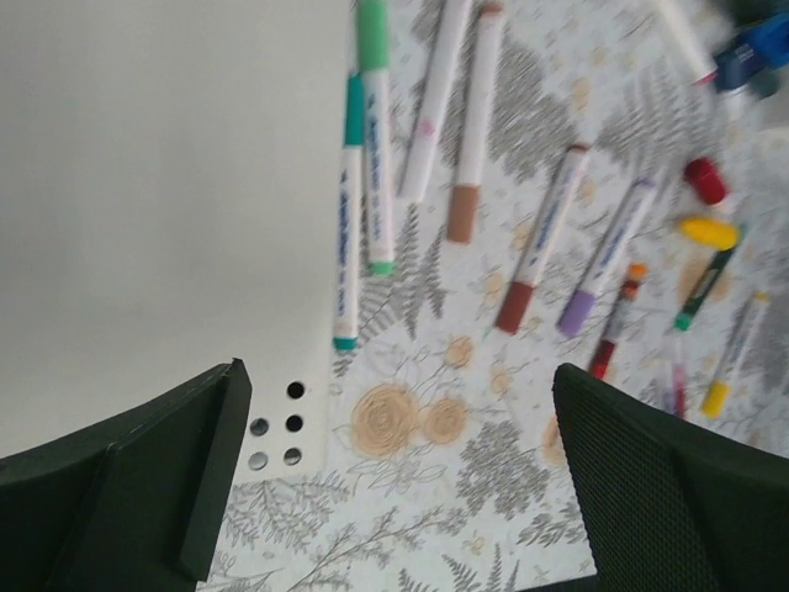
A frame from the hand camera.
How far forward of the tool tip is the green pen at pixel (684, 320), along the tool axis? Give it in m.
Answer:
0.172 metres more.
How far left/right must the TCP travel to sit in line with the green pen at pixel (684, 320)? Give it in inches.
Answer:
For the green pen at pixel (684, 320): 8.7 inches right.
